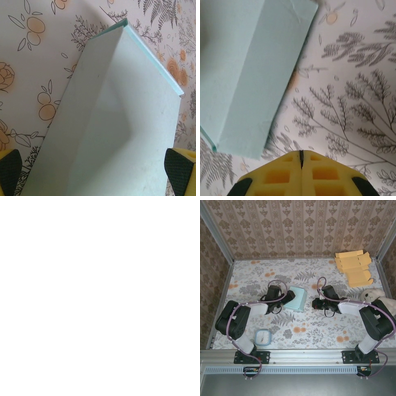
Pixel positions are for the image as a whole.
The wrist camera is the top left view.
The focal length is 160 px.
Give an estimate of the distance between the spot at (64, 163) and the box near (121, 122). In mm, please. Tell me briefly.

Measured point to point, the spot at (64, 163) and the box near (121, 122) are 41 millimeters apart.

Give an estimate of the distance between the spot at (180, 78) and the spot at (30, 106). In mm, please. Tell me briefly.

Measured point to point, the spot at (180, 78) and the spot at (30, 106) are 250 millimeters apart.

Give an estimate of the distance between the spot at (19, 7) and the spot at (26, 65). In mm, please. Tell me briefly.

Measured point to point, the spot at (19, 7) and the spot at (26, 65) are 39 millimeters apart.

Give an estimate of the distance between the spot at (183, 151) and the spot at (173, 46). In mm, please. Tell me briefly.

Measured point to point, the spot at (183, 151) and the spot at (173, 46) are 218 millimeters apart.

What distance separates the spot at (30, 106) from the camera in mm? Tell me briefly.

Looking through the camera, the spot at (30, 106) is about 103 millimeters away.

